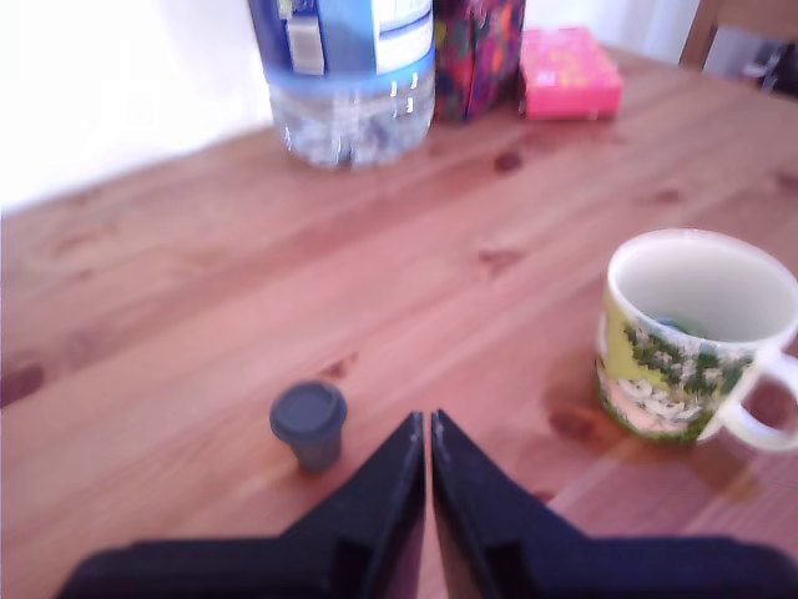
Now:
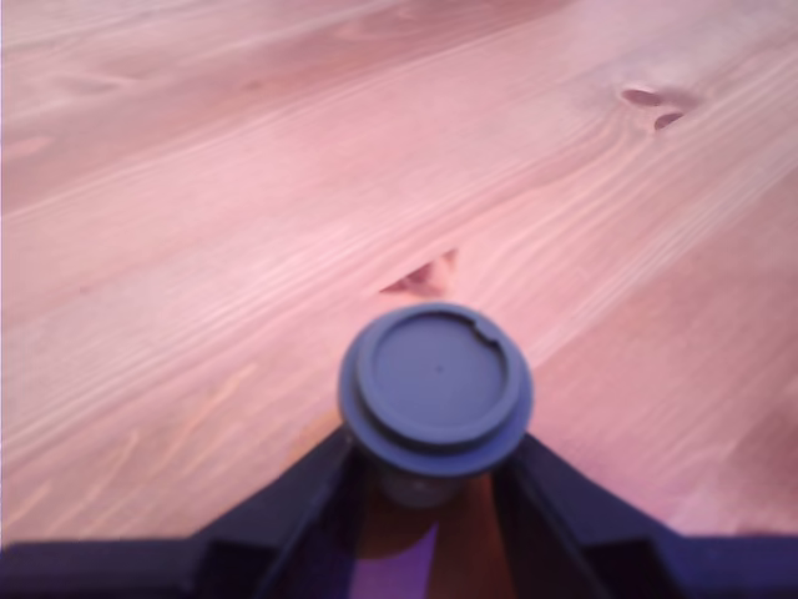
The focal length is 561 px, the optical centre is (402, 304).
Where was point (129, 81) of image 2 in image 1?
[200, 268]
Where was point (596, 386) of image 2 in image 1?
hidden
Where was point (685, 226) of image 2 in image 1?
[486, 333]
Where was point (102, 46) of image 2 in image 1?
[187, 248]
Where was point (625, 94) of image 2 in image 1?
[480, 252]
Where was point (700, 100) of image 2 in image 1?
[524, 254]
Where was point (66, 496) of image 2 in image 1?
[167, 467]
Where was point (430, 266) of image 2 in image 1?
[342, 361]
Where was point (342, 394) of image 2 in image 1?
[270, 413]
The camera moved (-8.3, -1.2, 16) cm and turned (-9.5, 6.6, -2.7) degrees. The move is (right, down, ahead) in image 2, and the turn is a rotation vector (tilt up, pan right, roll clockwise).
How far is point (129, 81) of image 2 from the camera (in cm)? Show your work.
In image 1: (200, 268)
Lens distortion: small
Without the rotation = (200, 268) rotated by (9.5, -6.6, 2.7) degrees = (121, 156)
Disparity in y = 156 - 81 = 75 px
Pixels from centre = 156 - 304 = -148 px
Depth = (focal length * move down - pixels from centre * move ahead) / disparity = (561 * (-1.2) - (-148) * 16) / 75 = (-673.2 - (-2368)) / 75 = 1694.8 / 75 = 22.6 cm
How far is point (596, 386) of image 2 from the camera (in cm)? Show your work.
In image 1: hidden, so can't triangulate
Depth by eye: about 14.9 cm
